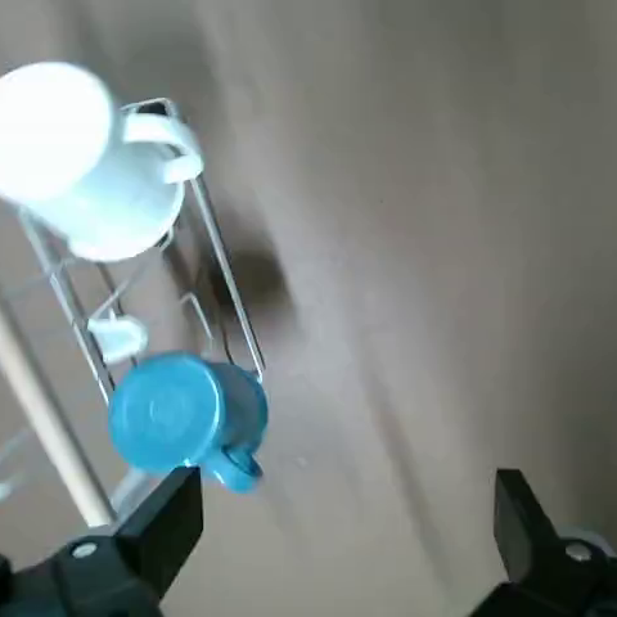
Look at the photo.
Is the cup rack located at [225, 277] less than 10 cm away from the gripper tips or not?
No
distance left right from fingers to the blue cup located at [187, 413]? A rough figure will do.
10 cm left
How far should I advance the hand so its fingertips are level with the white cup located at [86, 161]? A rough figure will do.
7 cm
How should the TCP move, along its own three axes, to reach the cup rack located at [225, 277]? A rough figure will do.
12 cm left; 5 cm up; 25 cm forward
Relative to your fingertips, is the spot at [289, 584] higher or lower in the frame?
Lower
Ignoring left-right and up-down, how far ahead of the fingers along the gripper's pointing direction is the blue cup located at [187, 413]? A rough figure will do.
11 cm
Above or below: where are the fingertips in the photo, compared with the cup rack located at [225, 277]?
Below
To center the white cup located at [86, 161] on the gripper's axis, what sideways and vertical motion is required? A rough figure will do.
12 cm left; 11 cm up
